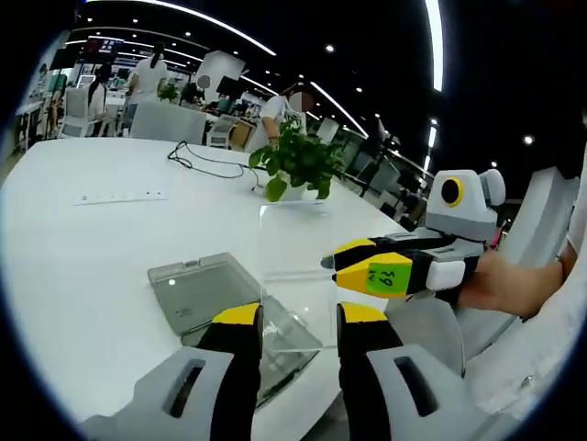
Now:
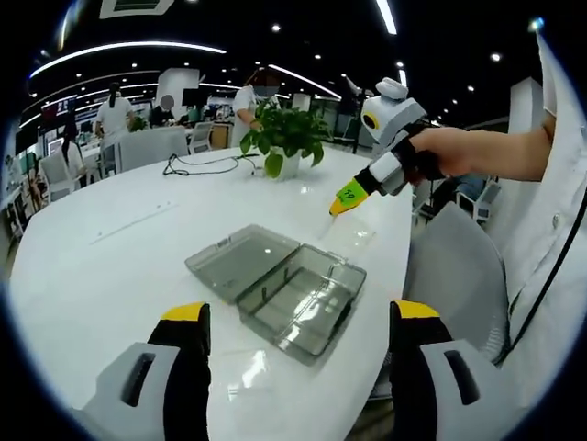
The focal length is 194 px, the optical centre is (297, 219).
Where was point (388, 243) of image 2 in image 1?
hidden
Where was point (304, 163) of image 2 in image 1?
[307, 195]
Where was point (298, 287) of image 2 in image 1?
hidden
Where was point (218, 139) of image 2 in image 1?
[239, 136]
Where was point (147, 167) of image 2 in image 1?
[156, 143]
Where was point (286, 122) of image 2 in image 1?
[302, 149]
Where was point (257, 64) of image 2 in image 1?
[299, 77]
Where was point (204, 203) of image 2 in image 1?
[193, 207]
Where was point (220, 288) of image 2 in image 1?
[172, 314]
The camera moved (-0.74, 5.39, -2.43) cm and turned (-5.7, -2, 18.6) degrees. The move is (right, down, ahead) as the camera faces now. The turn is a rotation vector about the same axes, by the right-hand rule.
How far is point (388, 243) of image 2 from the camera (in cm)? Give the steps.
Same point in image 1: hidden, so can't triangulate
Estimated depth: about 44.1 cm
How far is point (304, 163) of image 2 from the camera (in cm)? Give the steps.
Same point in image 1: (307, 195)
Lens distortion: small
Without the rotation = (307, 195) rotated by (5.7, 2, -18.6) degrees = (302, 172)
Parallax in y = 172 - 163 = 9 px, too small to triangulate
Estimated depth: about 102.1 cm
